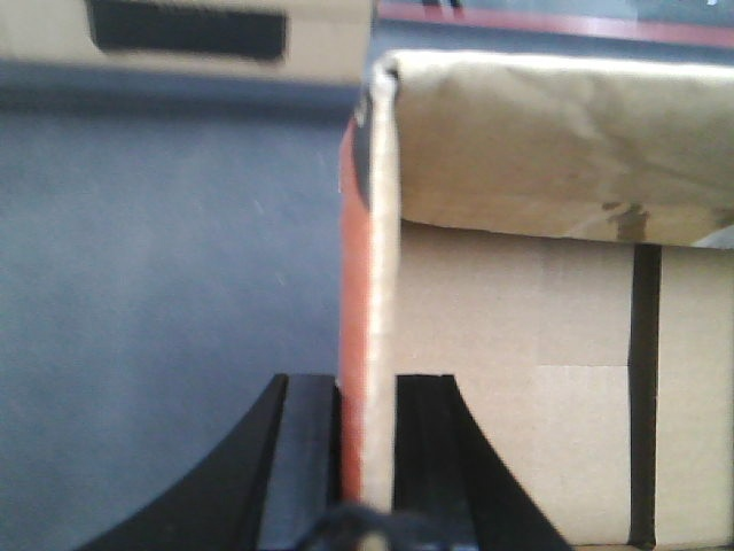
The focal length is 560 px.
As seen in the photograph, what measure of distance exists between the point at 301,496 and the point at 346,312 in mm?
50

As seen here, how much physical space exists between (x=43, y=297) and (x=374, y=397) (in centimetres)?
53.9

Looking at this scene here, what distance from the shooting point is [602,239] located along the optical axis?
0.26 m

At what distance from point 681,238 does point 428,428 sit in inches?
8.26

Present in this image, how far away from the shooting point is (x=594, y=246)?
26.9 centimetres

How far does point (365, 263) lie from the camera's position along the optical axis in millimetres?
107

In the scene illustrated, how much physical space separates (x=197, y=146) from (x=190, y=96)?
0.09 metres

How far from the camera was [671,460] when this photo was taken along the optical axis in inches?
10.85

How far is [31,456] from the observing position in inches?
17.65

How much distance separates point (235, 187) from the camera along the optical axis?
0.66 metres

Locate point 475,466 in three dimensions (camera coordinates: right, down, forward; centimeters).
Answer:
(1.8, 3.1, 8.3)

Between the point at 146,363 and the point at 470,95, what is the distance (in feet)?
1.49

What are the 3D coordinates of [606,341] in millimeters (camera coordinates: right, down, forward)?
(117, 42, 265)

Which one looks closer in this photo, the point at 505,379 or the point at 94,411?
the point at 505,379

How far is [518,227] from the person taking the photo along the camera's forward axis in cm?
24.8

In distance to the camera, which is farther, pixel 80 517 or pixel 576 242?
pixel 80 517

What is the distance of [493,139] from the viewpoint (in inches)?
6.23

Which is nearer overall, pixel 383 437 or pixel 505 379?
pixel 383 437

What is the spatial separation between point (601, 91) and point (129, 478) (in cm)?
45.5

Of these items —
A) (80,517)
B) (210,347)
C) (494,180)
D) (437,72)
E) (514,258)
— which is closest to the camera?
(437,72)

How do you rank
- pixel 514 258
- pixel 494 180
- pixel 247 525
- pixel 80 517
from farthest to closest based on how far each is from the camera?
pixel 80 517
pixel 514 258
pixel 494 180
pixel 247 525

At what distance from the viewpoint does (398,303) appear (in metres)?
0.27

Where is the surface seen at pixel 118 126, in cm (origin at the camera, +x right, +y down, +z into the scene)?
(-28.5, -14.9, 68.6)
